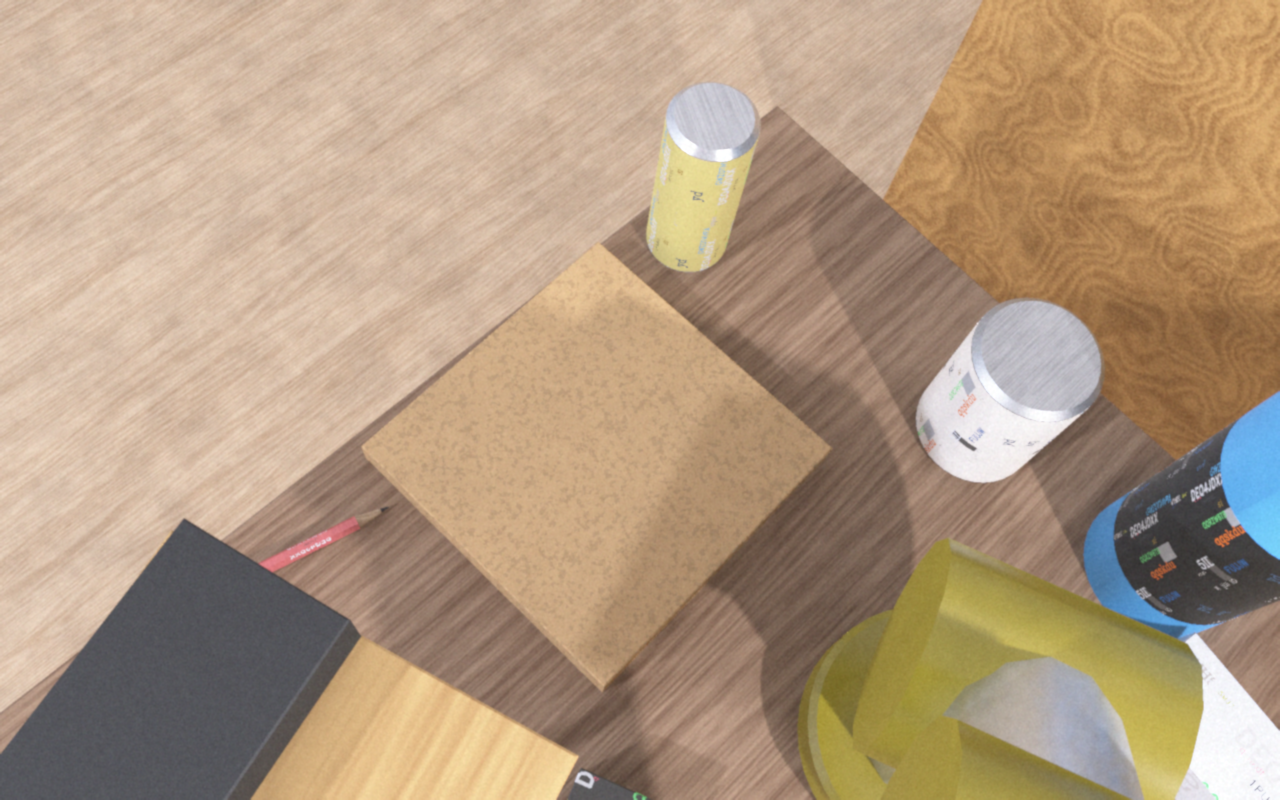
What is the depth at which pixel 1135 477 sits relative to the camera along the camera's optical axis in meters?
0.74

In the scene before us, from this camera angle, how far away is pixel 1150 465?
29.19 inches

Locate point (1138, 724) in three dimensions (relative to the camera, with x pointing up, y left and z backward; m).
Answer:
(-0.129, -0.199, -0.472)

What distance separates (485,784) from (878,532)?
360mm

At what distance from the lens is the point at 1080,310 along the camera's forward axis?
1.22 meters

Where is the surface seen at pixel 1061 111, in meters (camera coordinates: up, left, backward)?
(0.259, -0.378, -1.063)

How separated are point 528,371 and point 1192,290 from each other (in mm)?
689

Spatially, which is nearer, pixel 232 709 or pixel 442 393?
pixel 232 709

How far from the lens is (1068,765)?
411mm

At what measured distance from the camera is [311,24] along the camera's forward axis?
5.722 feet

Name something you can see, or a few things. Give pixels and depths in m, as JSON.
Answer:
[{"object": "can", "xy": [701, 174], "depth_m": 0.659}]

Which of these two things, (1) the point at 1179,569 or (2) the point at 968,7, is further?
(2) the point at 968,7

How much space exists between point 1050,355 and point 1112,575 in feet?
0.46

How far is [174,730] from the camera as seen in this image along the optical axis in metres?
0.38

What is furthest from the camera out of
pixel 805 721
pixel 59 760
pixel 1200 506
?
pixel 805 721

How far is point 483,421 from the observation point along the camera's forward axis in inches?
27.32

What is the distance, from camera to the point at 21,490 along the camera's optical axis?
4.738 ft

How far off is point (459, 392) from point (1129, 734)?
403 millimetres
